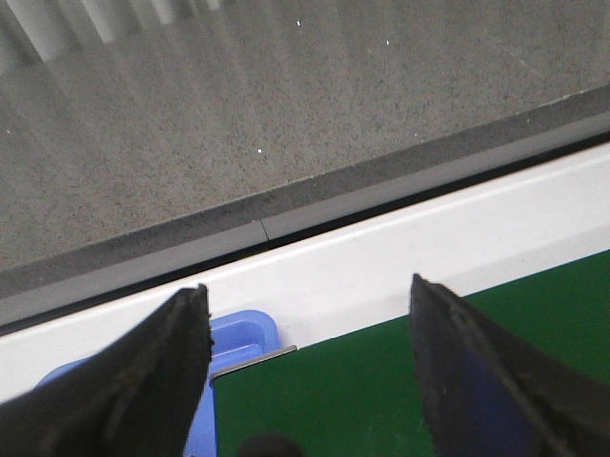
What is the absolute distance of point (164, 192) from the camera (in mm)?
569

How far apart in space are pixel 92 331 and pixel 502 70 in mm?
598

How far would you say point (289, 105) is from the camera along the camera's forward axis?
25.77 inches

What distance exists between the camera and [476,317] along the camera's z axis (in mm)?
92

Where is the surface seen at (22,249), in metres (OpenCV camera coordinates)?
(-0.327, 0.049, 0.545)

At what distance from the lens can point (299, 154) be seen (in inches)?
22.25

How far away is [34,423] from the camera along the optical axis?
6.2cm

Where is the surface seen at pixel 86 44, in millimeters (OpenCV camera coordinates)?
(-457, -340, 982)

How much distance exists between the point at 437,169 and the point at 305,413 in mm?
341

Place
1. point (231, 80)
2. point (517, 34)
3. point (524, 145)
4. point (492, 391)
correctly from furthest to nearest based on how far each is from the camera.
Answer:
point (231, 80) → point (517, 34) → point (524, 145) → point (492, 391)

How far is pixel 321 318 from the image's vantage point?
0.50m

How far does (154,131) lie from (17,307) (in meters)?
0.29

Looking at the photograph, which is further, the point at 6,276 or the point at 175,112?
the point at 175,112

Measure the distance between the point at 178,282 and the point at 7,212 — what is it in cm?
24.5

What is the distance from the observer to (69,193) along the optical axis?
2.007ft

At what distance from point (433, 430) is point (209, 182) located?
49.2 cm

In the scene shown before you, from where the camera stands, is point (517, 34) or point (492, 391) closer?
point (492, 391)

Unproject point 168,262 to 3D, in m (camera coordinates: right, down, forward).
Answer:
(-0.169, 0.068, 0.577)

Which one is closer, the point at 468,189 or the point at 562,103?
the point at 562,103

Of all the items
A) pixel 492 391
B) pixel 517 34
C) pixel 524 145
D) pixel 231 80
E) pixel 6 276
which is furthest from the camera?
pixel 231 80

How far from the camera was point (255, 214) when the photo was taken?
1.806 feet

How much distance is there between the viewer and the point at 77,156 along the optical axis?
2.221 feet

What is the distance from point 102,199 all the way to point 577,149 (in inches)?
23.90
